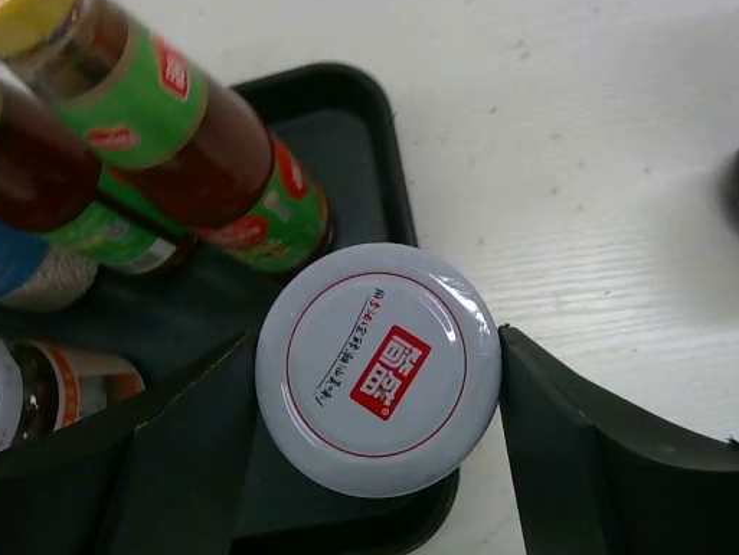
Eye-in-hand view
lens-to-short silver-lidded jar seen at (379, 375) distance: 5.4 in
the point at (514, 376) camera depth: 4.9 in
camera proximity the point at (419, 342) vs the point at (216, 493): the point at (216, 493)
